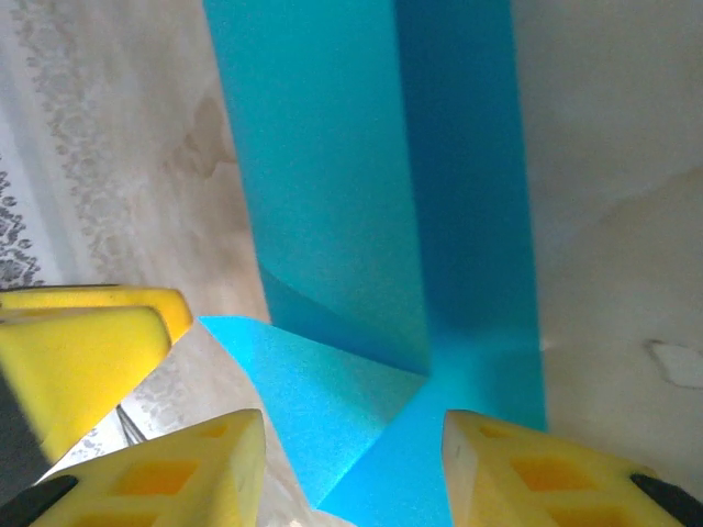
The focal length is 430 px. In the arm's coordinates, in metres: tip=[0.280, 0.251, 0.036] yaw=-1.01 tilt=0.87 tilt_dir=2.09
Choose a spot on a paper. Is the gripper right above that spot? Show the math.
Paper: pixel (352, 165)
Where the gripper would land: (432, 381)
Error right in the picture ≈ -0.029 m
Error up in the picture ≈ 0.050 m
Picture right, in the arm's axes = (cos(yaw), sin(yaw)) = (cos(-1.01), sin(-1.01)) = (0.532, -0.847)
Picture up, in the arm's axes = (-sin(yaw), cos(yaw)) = (0.847, 0.532)
Move = error right × picture right + error up × picture up = -0.029 × (0.532, -0.847) + 0.050 × (0.847, 0.532) = (0.027, 0.051) m
Target = tip + move = (0.280, 0.251) + (0.027, 0.051) = (0.307, 0.302) m
Distance to move = √(0.027² + 0.051²) = 0.058 m
Lined up (within 0.02 m)? 0.058 ≥ 0.02, so no
